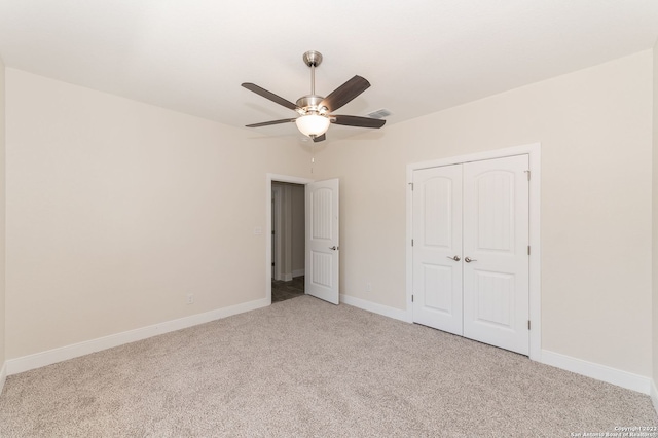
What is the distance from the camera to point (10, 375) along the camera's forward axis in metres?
2.32

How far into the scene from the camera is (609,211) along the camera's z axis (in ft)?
7.46

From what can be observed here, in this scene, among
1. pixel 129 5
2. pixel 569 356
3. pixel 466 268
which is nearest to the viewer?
pixel 129 5

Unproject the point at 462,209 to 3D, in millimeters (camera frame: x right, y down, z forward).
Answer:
(1509, -111, 3115)

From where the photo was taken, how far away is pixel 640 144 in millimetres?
2162

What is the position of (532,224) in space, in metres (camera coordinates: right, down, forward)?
(1.96, 0.05, 2.65)

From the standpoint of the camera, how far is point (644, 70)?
7.04 ft

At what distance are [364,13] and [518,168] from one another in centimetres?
209

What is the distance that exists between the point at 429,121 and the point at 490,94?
0.70 meters

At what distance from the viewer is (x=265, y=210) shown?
4.20 m

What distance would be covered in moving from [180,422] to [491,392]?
226 cm

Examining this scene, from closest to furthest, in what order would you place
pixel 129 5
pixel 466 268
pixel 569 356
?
1. pixel 129 5
2. pixel 569 356
3. pixel 466 268

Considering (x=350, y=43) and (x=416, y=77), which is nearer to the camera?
(x=350, y=43)

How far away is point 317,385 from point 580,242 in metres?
2.57

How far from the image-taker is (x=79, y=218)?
2.69 metres

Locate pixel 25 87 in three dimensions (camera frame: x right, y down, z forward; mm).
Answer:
(-2684, -1158, 2428)

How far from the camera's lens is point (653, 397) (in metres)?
2.01

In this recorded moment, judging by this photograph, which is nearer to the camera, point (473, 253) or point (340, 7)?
point (340, 7)

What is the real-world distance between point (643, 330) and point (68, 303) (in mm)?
4973

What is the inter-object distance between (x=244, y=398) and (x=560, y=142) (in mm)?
3449

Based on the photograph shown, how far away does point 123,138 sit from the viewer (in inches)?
117

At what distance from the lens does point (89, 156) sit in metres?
2.75
